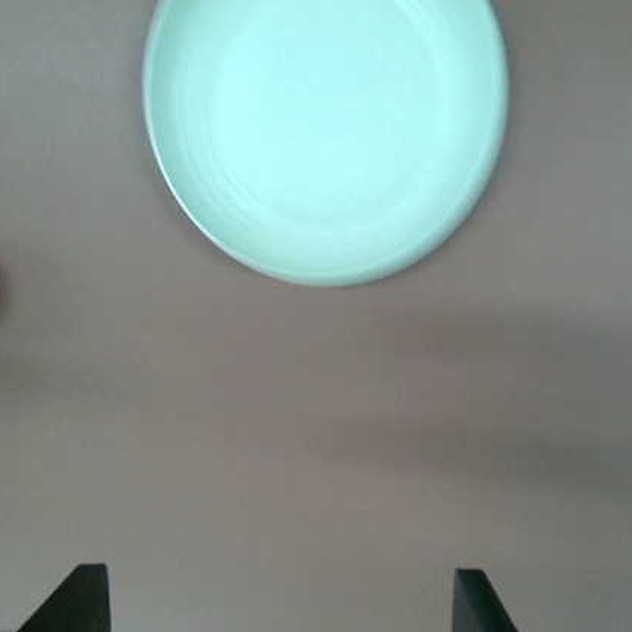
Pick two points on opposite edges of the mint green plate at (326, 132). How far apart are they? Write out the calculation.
Physical span ≈ 22.5 cm
Edge pixels: (152, 142), (500, 142)
Span in pixels = 500 - 152 = 348 px
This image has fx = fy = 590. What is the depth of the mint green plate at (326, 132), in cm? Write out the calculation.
Distance = focal length * physical span / span in pixels = 590 * 22.5 / 348 = 38.1 cm
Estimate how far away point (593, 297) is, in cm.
40.8
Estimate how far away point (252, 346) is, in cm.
44.1
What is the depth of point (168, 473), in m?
0.478
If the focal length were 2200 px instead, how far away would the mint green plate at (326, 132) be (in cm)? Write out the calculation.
Distance = focal length * physical span / span in pixels = 2200 * 22.5 / 348 = 142.2 cm
